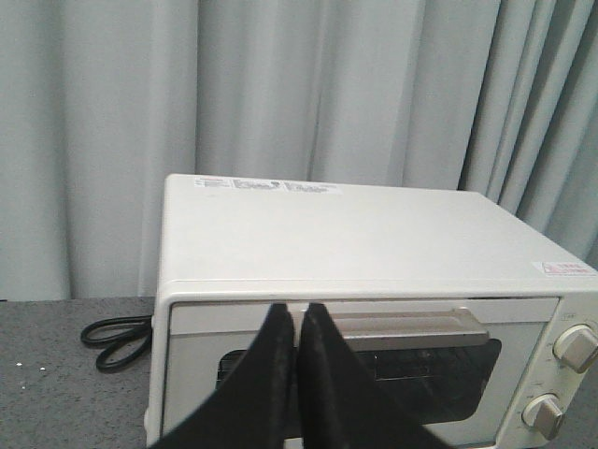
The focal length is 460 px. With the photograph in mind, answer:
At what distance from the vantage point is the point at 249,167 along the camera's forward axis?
0.571 meters

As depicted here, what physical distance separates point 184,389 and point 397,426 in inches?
11.09

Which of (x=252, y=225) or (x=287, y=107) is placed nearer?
(x=252, y=225)

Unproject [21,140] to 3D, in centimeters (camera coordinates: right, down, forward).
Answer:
(-29.1, -6.8, 48.5)

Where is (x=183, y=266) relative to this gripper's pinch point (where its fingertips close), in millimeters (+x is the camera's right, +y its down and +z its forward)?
(-75, 6, 183)

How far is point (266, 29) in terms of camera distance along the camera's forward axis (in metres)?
0.509

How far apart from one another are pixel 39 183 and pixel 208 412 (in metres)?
0.522

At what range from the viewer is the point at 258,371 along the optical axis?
80 millimetres

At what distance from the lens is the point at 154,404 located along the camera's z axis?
1.011 feet

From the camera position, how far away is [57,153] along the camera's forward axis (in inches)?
20.21

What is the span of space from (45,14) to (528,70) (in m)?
0.586

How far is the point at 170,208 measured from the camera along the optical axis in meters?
0.379

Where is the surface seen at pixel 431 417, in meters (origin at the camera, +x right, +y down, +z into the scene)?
(0.107, 0.173, 0.379)

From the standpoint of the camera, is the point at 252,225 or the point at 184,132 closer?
the point at 252,225

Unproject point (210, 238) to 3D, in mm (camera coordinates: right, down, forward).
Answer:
(-66, 24, 340)

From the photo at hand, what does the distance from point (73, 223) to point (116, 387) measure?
0.206 meters

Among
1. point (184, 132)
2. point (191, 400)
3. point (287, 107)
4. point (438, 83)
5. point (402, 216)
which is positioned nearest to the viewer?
point (191, 400)

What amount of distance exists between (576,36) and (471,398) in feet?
1.721

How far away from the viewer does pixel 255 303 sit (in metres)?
0.290

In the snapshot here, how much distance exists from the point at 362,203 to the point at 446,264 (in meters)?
0.120

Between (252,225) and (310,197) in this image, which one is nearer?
(252,225)

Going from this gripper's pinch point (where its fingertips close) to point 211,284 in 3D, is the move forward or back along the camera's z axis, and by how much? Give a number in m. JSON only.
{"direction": "forward", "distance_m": 0.169}

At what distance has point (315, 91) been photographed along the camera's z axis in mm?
579

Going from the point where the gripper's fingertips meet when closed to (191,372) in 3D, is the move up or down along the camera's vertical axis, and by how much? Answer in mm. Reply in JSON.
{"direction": "down", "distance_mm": 78}

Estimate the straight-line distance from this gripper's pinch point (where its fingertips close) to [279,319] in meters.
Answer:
0.019

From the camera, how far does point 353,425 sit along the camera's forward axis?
65 millimetres

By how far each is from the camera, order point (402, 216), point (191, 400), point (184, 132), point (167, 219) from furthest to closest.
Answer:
1. point (184, 132)
2. point (402, 216)
3. point (167, 219)
4. point (191, 400)
